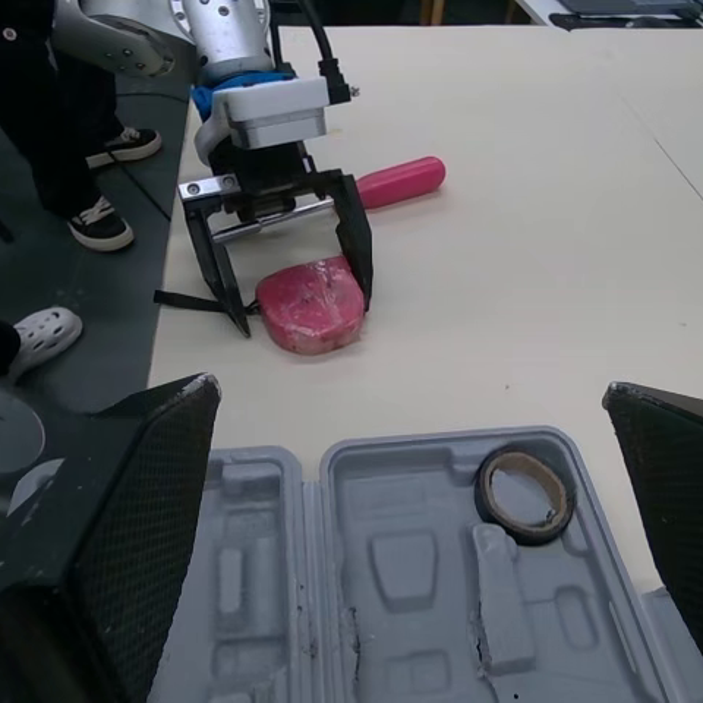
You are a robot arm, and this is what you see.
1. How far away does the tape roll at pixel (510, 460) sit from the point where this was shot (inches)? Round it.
10
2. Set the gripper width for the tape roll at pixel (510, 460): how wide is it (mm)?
43
